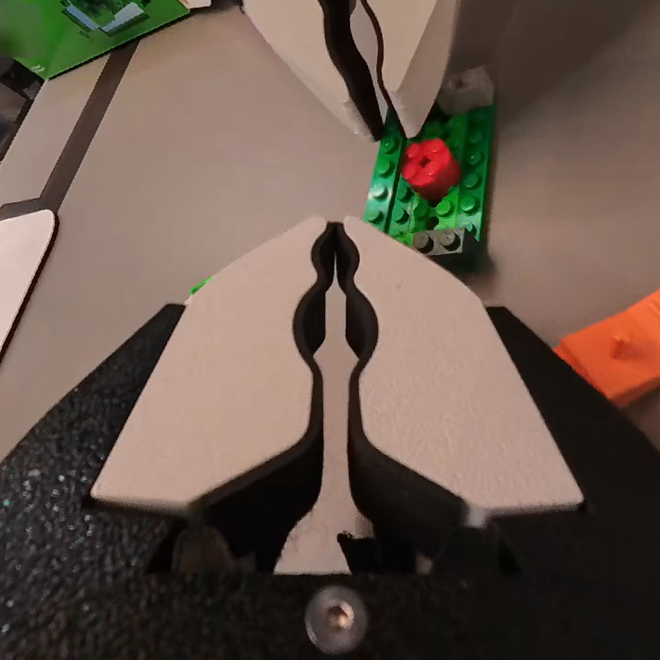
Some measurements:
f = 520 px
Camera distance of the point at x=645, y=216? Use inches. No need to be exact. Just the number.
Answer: 5
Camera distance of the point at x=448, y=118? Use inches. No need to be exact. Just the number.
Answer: 7
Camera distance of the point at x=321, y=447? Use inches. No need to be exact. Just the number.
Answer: 3
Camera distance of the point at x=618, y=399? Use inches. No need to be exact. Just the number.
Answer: 4
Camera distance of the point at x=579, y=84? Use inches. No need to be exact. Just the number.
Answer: 6
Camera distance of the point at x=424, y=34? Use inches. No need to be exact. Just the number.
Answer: 5
